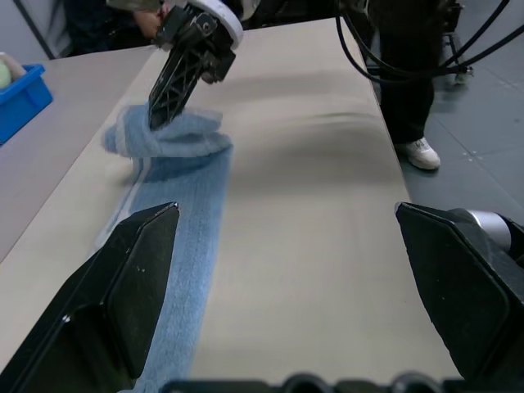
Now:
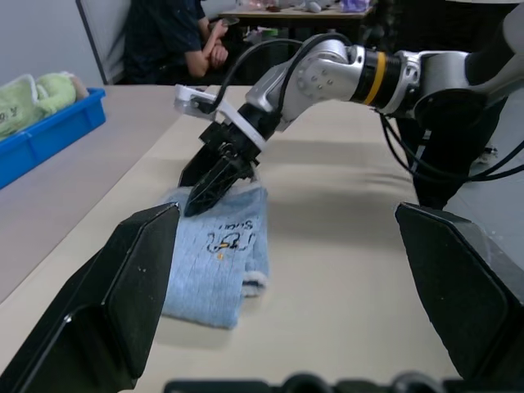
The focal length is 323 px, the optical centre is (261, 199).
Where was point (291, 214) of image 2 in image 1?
[257, 162]
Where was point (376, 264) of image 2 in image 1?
[348, 198]
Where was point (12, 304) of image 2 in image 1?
out of view
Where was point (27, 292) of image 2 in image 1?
out of view
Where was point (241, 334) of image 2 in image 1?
[217, 292]
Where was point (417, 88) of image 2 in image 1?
out of view
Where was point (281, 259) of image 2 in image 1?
[250, 210]
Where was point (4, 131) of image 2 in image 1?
out of view
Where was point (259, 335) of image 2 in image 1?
[235, 290]
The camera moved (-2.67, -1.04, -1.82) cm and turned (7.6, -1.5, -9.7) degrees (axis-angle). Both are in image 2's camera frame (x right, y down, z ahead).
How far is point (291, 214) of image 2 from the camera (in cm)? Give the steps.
Same point in image 1: (257, 162)
Lens distortion: small
Corrected for the turn = (257, 162) rotated by (-7.6, 1.5, 9.7) degrees = (268, 205)
Shift in x = 268 - 291 = -23 px
Pixels from centre = 268 - 261 = 7 px
Depth = (focal length * move right - pixels from centre * move ahead) / shift = (323 * (-2.67) - 7 * (-1.82)) / (-23) = (-862.41 - (-12.74)) / (-23) = -849.67 / (-23) = 36.9 cm
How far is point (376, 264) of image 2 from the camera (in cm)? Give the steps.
Same point in image 1: (348, 198)
Lens distortion: small
Corrected for the turn = (348, 198) rotated by (-7.6, 1.5, 9.7) degrees = (353, 257)
Shift in x = 353 - 376 = -23 px
Pixels from centre = 353 - 261 = 92 px
Depth = (focal length * move right - pixels from centre * move ahead) / shift = (323 * (-2.67) - 92 * (-1.82)) / (-23) = (-862.41 - (-167.44)) / (-23) = -694.97 / (-23) = 30.2 cm
